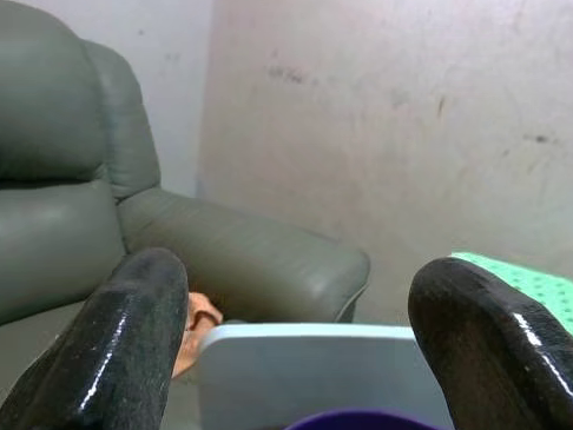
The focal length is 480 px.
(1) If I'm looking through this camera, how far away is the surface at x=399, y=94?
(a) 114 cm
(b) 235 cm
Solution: (a) 114 cm
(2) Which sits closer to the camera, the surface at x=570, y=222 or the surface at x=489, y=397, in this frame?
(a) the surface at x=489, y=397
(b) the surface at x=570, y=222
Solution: (a) the surface at x=489, y=397
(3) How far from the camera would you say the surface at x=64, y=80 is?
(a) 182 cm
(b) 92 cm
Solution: (b) 92 cm
